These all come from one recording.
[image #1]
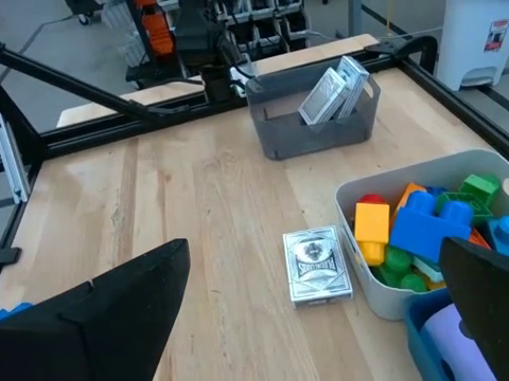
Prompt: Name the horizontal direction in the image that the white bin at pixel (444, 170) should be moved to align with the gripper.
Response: Left.

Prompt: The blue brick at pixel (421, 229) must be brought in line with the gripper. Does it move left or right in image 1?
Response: Left.

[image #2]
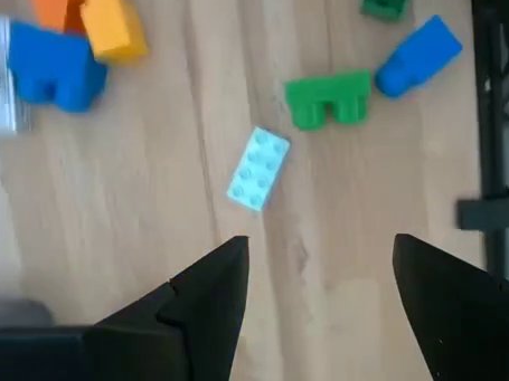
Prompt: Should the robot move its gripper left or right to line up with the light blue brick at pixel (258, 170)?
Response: Left.

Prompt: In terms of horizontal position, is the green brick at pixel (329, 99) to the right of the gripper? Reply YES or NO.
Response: YES.

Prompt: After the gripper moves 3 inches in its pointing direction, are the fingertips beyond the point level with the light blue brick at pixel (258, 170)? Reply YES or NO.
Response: NO.

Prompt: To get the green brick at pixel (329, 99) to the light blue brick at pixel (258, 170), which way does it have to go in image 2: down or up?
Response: Down.

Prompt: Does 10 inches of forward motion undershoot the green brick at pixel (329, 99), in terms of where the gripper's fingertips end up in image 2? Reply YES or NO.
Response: NO.

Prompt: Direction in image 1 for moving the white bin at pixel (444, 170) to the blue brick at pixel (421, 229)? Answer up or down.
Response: Down.

